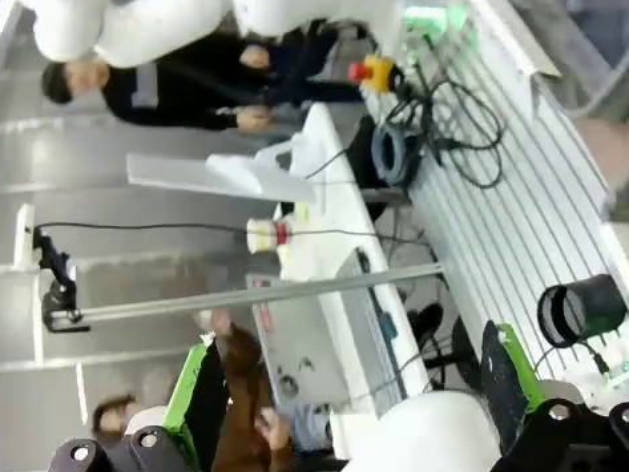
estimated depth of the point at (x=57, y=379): 227.5cm
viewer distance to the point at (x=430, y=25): 81.4cm
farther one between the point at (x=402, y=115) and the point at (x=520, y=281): the point at (x=402, y=115)
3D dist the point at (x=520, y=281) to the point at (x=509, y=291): 3.4cm
